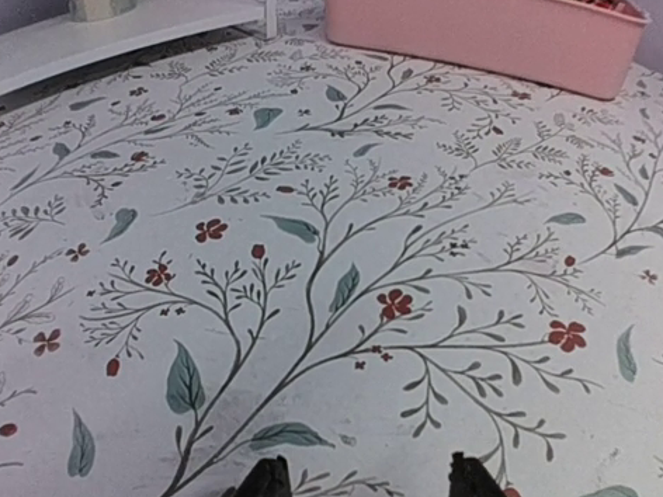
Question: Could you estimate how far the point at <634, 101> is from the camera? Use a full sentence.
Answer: From the viewpoint of this photo, the point at <634, 101> is 37.5 centimetres away.

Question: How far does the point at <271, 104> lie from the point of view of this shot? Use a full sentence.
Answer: The depth of the point at <271, 104> is 33.3 centimetres.

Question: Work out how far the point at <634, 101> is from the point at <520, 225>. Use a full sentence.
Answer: As the crow flies, the point at <634, 101> to the point at <520, 225> is 26.7 centimetres.

